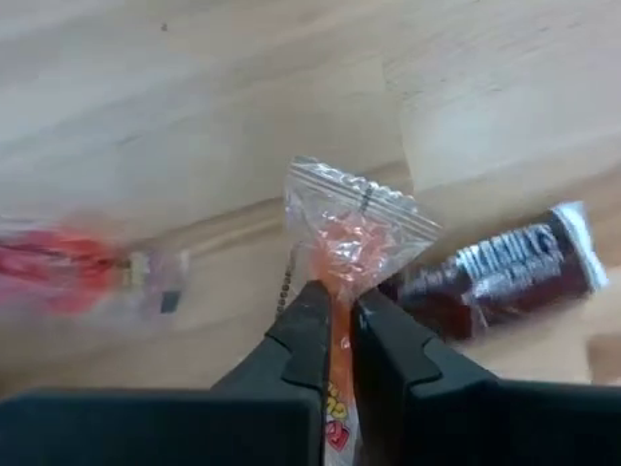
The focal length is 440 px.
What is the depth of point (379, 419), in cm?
7.2
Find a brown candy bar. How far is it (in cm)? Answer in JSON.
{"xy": [531, 267], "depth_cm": 13.3}
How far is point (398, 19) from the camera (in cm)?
12.7
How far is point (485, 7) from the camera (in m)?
0.128
